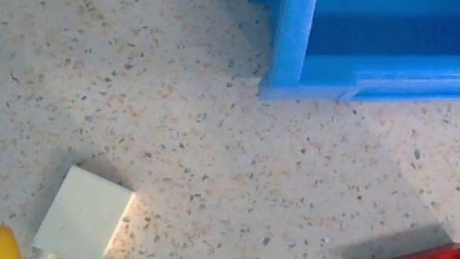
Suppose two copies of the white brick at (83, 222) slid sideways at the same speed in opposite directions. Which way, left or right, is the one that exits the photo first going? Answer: Left
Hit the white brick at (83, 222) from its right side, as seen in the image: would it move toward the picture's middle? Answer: No
